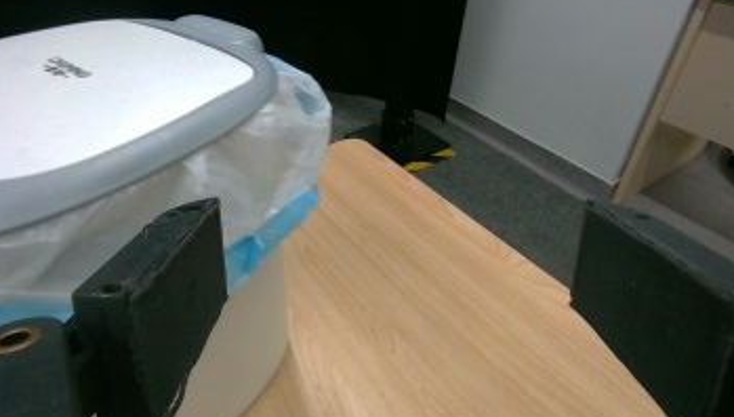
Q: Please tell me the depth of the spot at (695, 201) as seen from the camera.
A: 1.54 m
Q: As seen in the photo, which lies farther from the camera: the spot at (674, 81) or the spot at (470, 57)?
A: The spot at (470, 57)
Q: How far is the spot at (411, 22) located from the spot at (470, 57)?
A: 0.39 m
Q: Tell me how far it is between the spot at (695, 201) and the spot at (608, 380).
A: 1.48 m
